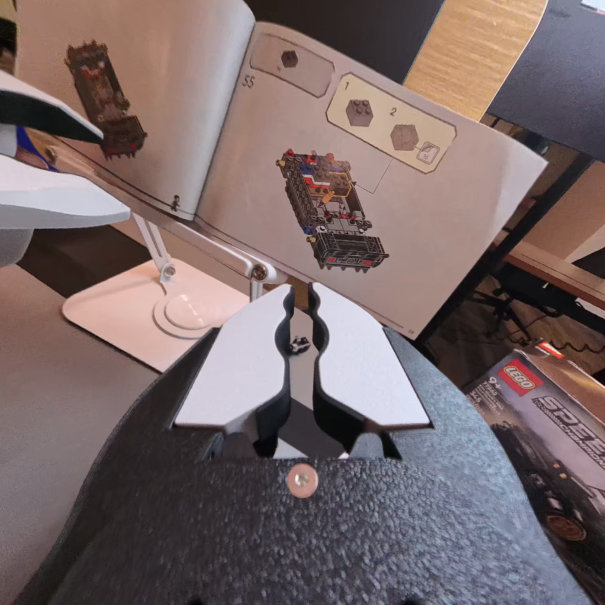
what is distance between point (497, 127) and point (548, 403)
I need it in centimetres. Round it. about 27 cm
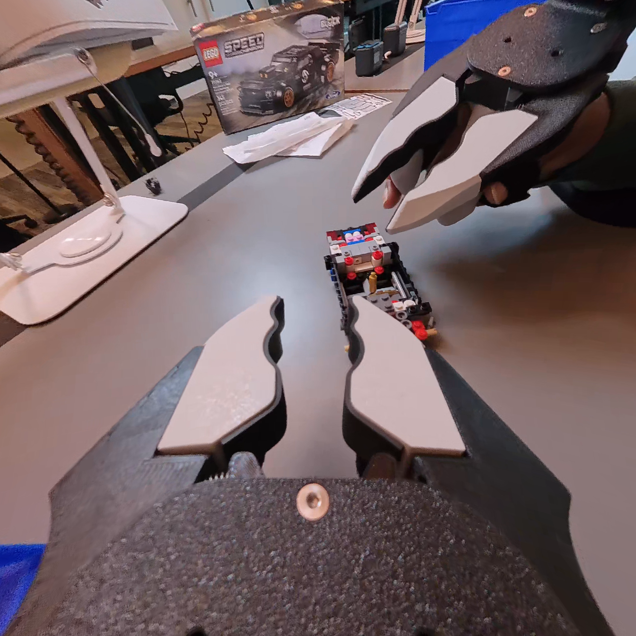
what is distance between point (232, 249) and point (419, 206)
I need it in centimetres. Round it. about 21 cm
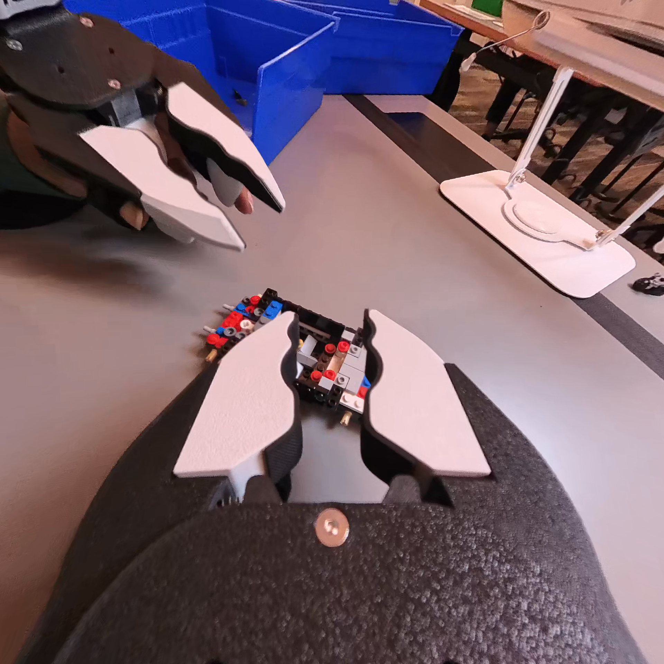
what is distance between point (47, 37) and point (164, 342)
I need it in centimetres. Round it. about 17 cm
